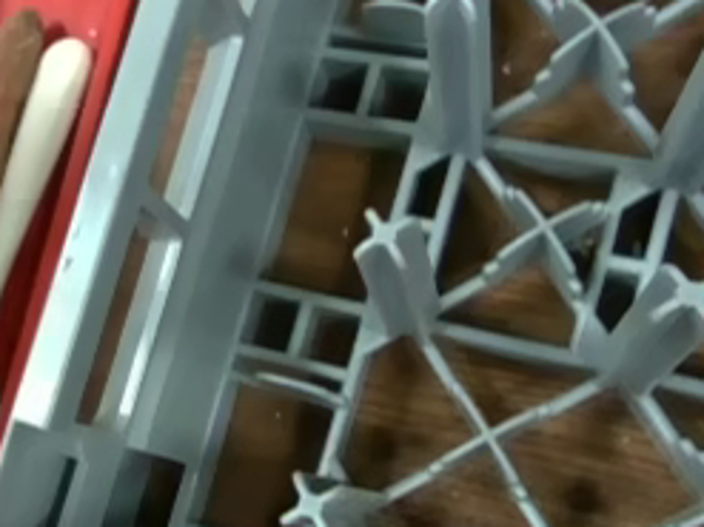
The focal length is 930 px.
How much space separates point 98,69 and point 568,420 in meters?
0.175

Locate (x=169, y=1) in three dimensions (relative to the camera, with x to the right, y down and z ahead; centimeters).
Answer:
(-3.8, -5.5, 19.5)

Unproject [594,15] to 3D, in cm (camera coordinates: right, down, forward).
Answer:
(5.7, -6.0, 25.1)

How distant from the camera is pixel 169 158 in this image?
0.714 feet

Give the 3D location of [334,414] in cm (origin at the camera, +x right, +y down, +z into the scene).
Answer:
(-0.5, 4.1, 25.1)

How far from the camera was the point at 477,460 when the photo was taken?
0.253m

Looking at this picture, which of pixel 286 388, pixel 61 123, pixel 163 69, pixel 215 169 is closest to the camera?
pixel 163 69

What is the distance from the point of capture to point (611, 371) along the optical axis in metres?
0.236

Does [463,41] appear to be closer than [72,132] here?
Yes

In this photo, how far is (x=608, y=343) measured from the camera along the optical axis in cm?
23.9

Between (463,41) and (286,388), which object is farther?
(286,388)

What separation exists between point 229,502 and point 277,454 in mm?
19

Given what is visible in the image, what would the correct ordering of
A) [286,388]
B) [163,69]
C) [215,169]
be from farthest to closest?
[286,388], [215,169], [163,69]

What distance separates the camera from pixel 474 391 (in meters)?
0.255

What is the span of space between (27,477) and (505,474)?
0.373 feet

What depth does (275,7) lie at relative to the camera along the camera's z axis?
0.799ft

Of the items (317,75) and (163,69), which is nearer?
(163,69)

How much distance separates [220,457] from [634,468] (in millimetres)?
107

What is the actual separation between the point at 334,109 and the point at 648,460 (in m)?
0.126

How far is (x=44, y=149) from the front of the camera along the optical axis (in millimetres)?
287

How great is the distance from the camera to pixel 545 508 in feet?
0.813

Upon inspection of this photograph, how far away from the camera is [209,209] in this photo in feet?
0.750

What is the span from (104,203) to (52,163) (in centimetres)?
11.5
